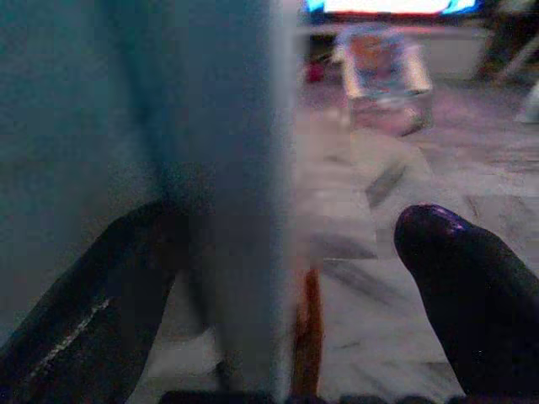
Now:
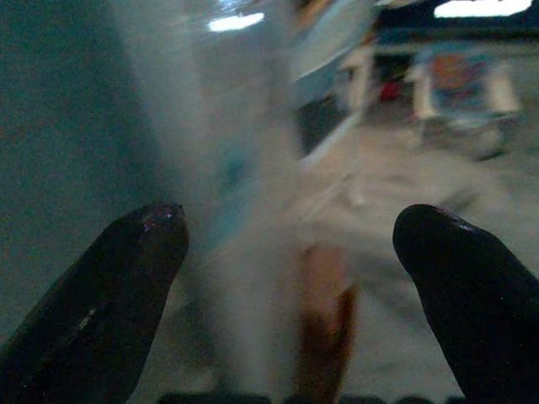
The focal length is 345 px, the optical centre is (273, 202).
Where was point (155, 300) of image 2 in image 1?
on the gripper
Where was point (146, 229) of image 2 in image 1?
on the gripper
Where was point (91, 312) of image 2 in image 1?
on the gripper
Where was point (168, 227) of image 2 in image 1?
on the gripper
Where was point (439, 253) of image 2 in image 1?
on the gripper
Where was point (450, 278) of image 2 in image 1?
on the gripper
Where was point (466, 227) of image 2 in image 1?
on the gripper
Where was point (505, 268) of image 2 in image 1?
on the gripper
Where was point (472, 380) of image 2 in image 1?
on the gripper
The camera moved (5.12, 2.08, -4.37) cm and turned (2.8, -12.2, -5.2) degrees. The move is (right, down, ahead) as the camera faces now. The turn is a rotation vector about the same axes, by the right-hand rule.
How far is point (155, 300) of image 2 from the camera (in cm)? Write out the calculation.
Same point in image 1: it moves with the camera, so can't triangulate
Estimated depth ≈ 7.9 cm
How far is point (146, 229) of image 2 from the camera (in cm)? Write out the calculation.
Same point in image 1: it moves with the camera, so can't triangulate
Estimated depth ≈ 7.7 cm
